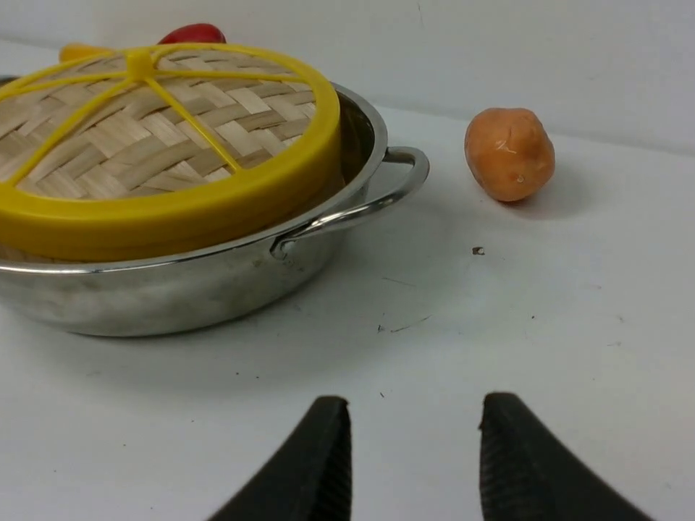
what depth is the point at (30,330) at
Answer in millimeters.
I'd say 359 mm.
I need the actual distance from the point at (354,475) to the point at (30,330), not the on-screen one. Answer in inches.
The distance is about 7.8 in.
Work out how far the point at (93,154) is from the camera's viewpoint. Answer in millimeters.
I'd say 319 mm.
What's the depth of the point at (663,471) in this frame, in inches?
Looks like 10.7 in.
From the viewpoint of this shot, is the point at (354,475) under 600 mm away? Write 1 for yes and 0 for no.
1
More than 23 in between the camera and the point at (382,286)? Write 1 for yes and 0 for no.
0
